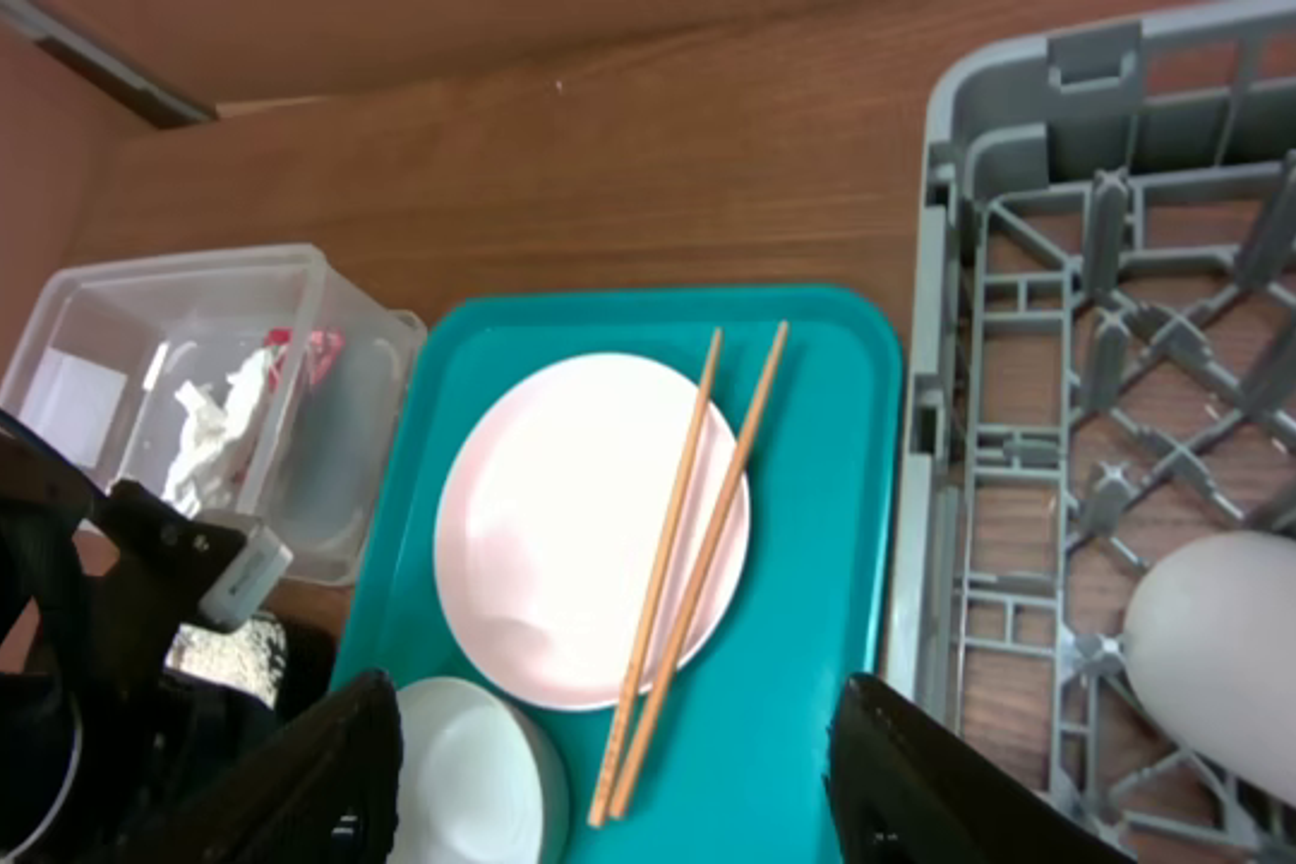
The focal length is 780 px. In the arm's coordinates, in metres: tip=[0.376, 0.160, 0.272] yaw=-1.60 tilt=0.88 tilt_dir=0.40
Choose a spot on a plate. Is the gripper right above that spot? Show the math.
Plate: at (553, 507)
Where the gripper would land: (901, 714)
Gap right in the image ≈ -0.173 m
Gap up in the image ≈ 0.107 m
Image right, in the arm's axes = (cos(yaw), sin(yaw)) = (cos(-1.60), sin(-1.60)) = (-0.029, -1.000)
Image up, in the arm's axes = (-sin(yaw), cos(yaw)) = (1.000, -0.029)
Move = gap right × image right + gap up × image up = -0.173 × (-0.029, -1.000) + 0.107 × (1.000, -0.029) = (0.112, 0.170) m
Target = tip + move = (0.376, 0.160) + (0.112, 0.170) = (0.488, 0.330) m
Distance to move = √(0.112² + 0.170²) = 0.204 m
Lined up (within 0.02 m)? 0.204 ≥ 0.02, so no
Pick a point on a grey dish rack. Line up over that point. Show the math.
Grey dish rack: at (1112, 123)
Where the gripper would land: (901, 714)
Gap right in the image ≈ 0.112 m
Gap up in the image ≈ 0.225 m
Image right, in the arm's axes = (cos(yaw), sin(yaw)) = (cos(-1.60), sin(-1.60)) = (-0.029, -1.000)
Image up, in the arm's axes = (-sin(yaw), cos(yaw)) = (1.000, -0.029)
Move = gap right × image right + gap up × image up = 0.112 × (-0.029, -1.000) + 0.225 × (1.000, -0.029) = (0.222, -0.119) m
Target = tip + move = (0.376, 0.160) + (0.222, -0.119) = (0.598, 0.041) m
Distance to move = √(0.222² + (-0.119)²) = 0.252 m
Lined up before the move (within 0.02 m)? 0.252 ≥ 0.02, so no
